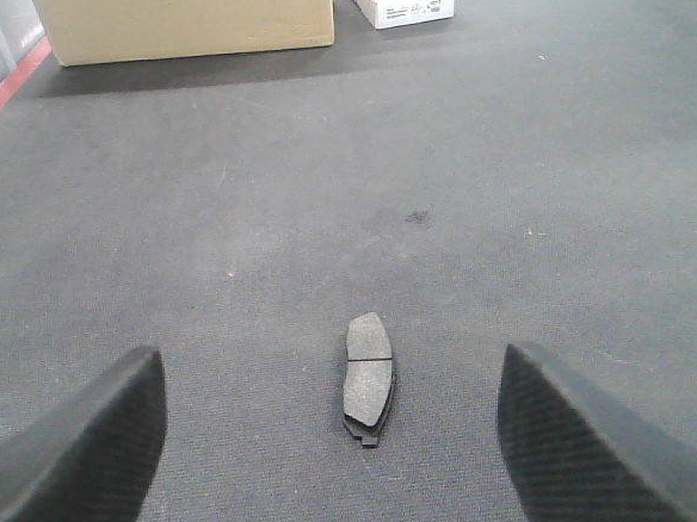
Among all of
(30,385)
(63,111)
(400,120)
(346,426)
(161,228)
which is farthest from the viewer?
(63,111)

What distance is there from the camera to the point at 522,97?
75.9cm

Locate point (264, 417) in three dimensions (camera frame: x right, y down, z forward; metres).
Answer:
(-0.054, 0.100, 0.382)

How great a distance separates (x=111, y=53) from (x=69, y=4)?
8.9 cm

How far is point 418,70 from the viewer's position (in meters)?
0.84

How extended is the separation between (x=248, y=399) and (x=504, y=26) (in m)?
0.80

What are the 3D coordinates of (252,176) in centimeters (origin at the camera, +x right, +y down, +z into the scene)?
(-10.8, -9.5, 65.8)

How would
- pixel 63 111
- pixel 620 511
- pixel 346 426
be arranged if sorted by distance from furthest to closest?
pixel 63 111 > pixel 346 426 > pixel 620 511

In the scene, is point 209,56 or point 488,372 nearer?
point 488,372

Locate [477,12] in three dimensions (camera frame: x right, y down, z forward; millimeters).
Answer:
(225, -434, 1020)

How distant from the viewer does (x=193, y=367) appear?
418mm

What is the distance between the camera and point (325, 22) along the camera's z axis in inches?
36.33

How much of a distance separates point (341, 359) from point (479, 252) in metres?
0.18

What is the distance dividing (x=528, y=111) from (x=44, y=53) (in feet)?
2.76

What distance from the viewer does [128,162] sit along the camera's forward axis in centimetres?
62.5

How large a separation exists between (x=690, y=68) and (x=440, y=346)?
60.1 cm

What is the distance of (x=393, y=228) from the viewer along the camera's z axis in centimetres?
56.6

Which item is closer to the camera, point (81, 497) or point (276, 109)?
point (81, 497)

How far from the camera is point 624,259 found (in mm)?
508

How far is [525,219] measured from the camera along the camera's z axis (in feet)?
1.83

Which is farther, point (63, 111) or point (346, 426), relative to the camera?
point (63, 111)

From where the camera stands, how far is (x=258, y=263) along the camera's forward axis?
0.50 meters

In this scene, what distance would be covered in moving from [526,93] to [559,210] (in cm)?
26.1
